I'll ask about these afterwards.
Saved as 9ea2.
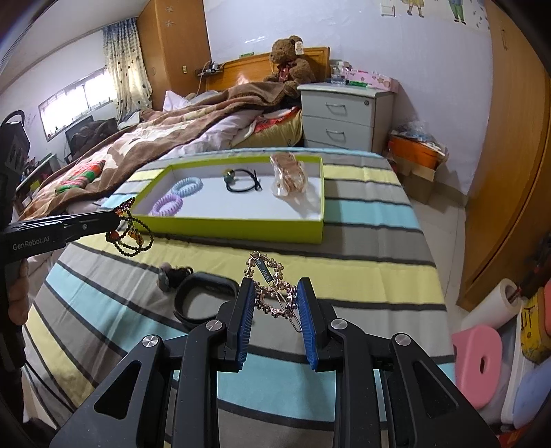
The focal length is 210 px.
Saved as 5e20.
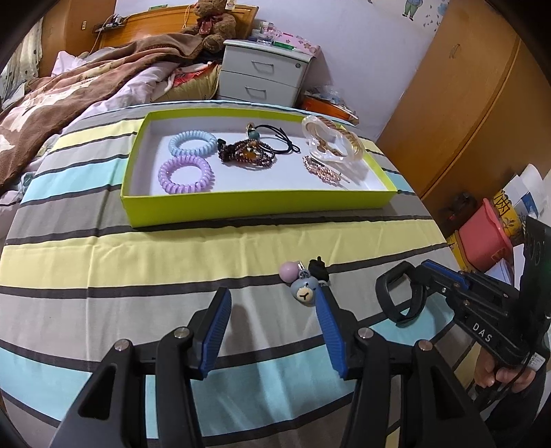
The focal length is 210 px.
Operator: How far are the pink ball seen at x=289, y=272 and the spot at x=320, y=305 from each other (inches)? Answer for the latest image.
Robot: 1.8 inches
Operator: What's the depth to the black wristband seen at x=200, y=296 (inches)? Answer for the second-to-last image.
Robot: Looks like 7.3 inches.
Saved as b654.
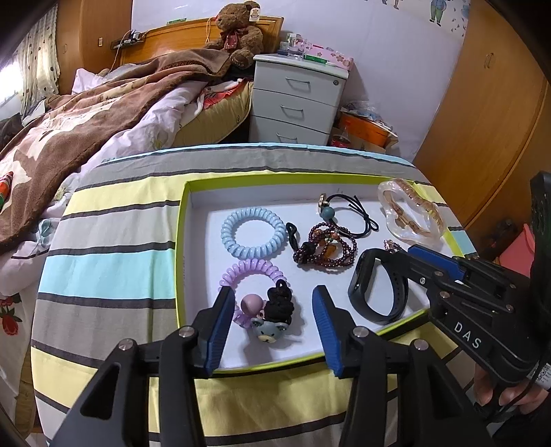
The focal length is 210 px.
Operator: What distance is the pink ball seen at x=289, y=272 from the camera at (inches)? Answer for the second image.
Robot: Estimated at 5.8 inches.
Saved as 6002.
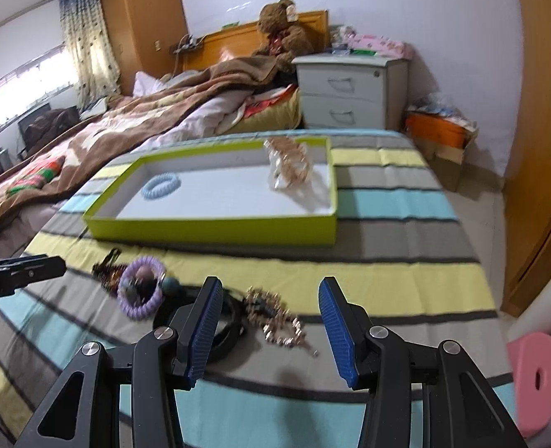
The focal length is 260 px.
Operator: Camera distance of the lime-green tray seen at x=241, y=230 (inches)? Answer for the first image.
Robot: Depth: 8.8 inches.
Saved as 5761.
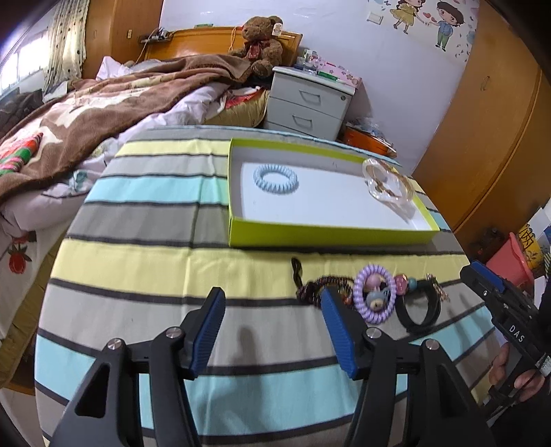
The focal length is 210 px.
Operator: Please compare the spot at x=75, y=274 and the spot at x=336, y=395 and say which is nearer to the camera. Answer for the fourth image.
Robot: It's the spot at x=336, y=395.
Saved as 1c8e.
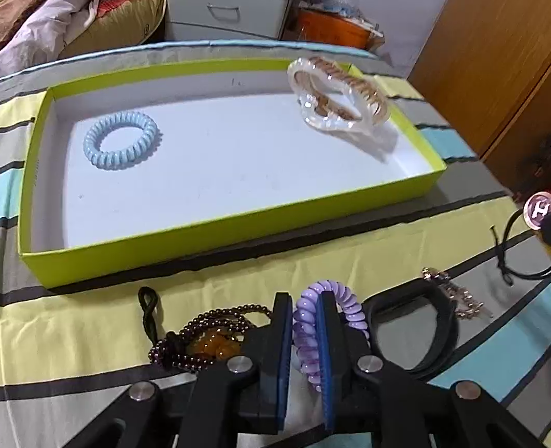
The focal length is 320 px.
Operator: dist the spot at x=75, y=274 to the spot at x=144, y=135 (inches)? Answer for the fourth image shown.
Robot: That's roughly 26.5 inches.
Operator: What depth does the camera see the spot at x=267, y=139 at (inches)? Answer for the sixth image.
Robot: The camera is 9.2 inches from the spot at x=267, y=139.
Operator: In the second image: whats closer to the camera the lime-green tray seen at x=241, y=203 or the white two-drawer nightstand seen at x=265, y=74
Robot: Pretty sure it's the lime-green tray.
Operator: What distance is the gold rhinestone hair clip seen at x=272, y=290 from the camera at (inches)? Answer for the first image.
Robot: Approximately 5.1 inches.
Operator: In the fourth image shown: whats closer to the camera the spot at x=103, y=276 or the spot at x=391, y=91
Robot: I'd say the spot at x=103, y=276.
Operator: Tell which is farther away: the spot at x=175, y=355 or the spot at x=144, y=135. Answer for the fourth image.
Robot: The spot at x=144, y=135 lies farther out.
